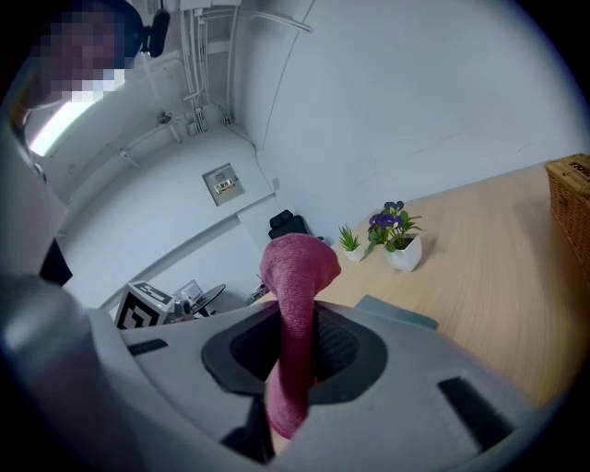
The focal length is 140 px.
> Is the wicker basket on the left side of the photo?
No, the wicker basket is at the right edge of the photo.
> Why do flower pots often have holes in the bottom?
The holes let extra water drain out so the roots don't rot.
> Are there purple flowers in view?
Yes, one of the potted plants has purple flowers.
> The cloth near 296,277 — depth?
roughly 0.3 ft
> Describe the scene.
A gripper holds a pinkish-red cloth beside a light wooden table in a white-walled room. Two potted plants, a flat grey-green item and a wicker basket are on the table. A dark chair and a black-and-white box are in the background, and part of a person with a blurred face shows at the upper left.
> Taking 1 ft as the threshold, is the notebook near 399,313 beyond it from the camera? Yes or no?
no
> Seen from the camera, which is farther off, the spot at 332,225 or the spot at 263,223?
the spot at 263,223
